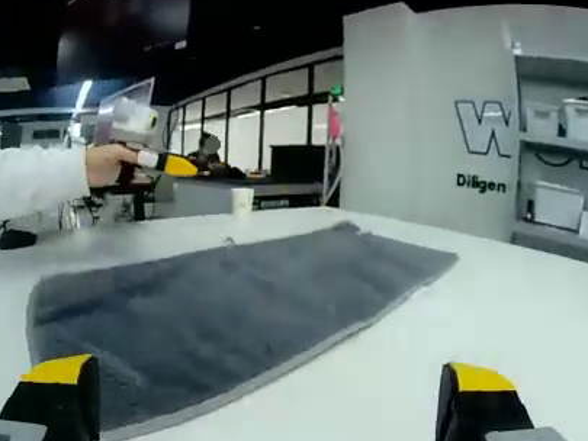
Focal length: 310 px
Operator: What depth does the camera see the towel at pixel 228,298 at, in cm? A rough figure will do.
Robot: 35 cm
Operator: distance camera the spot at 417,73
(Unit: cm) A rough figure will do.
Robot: 241 cm
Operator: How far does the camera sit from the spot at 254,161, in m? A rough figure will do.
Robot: 4.92 m
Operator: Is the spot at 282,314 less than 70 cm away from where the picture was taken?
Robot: yes
